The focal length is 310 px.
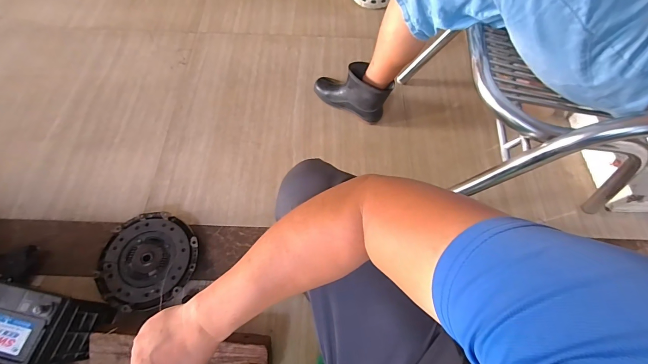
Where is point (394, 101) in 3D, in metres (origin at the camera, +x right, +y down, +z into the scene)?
(0.249, -0.284, 1.101)

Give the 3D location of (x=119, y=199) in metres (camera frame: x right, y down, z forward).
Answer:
(-0.604, 0.051, 0.907)

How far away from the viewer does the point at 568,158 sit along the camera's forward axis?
3.431ft

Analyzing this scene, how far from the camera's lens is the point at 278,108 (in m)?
1.073

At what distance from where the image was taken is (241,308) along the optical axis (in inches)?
13.09

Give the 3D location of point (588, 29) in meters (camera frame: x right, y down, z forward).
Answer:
(0.390, -0.226, 0.465)

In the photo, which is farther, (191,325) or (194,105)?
(194,105)

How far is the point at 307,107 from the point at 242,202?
40.1 cm

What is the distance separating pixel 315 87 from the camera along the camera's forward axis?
1.081m

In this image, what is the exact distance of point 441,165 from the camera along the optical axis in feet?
3.296

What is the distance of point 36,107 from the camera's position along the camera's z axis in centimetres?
107.2

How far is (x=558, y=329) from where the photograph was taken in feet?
0.511

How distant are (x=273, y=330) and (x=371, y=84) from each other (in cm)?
74.1

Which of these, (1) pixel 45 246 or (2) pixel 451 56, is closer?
(1) pixel 45 246

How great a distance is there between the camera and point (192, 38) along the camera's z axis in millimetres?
1227

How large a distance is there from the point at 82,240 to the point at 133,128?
0.382m

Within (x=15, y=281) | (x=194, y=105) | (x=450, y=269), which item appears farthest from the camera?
(x=194, y=105)

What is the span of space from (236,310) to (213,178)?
2.246 feet

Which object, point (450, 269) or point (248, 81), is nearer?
point (450, 269)

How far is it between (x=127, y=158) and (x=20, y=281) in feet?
1.346

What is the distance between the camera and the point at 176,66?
115.2 cm

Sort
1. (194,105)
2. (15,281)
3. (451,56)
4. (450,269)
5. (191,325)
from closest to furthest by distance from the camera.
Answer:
(450,269) < (191,325) < (15,281) < (194,105) < (451,56)

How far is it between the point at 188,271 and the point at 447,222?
727 mm
